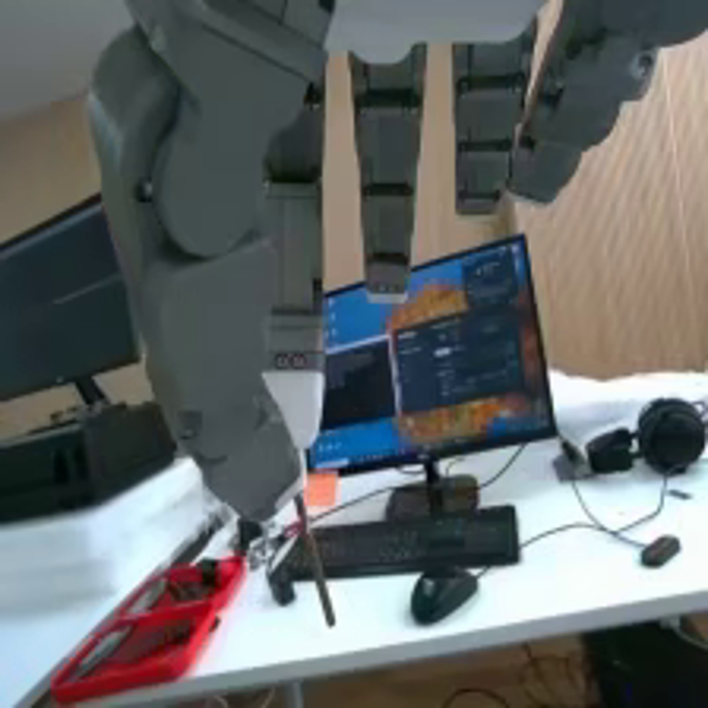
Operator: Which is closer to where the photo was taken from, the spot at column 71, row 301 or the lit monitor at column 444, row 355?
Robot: the lit monitor
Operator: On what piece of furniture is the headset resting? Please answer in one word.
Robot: Desk
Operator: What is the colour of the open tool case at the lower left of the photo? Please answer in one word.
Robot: Red
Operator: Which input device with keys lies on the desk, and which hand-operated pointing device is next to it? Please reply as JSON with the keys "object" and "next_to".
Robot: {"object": "keyboard", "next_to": "mouse"}
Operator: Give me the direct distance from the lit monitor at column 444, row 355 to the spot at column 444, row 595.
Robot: 43.1 cm
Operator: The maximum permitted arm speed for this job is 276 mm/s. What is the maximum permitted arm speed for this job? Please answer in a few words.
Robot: 276 mm/s
